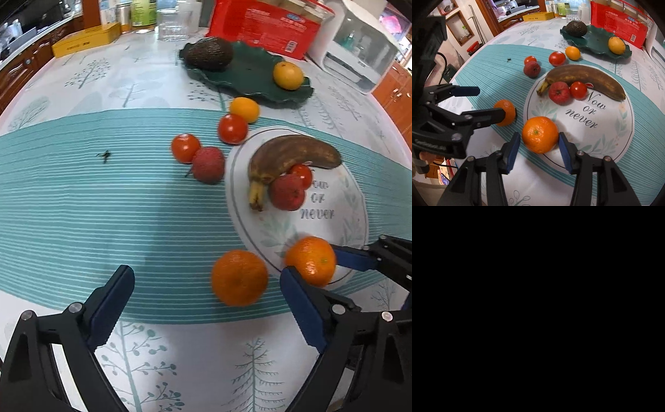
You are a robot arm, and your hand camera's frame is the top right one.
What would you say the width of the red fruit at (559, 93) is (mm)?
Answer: 32 millimeters.
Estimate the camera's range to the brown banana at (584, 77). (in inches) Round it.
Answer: 5 inches.
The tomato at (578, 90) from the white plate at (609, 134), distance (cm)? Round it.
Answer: 8 centimeters.
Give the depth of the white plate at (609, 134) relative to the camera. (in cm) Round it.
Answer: 11 centimeters.
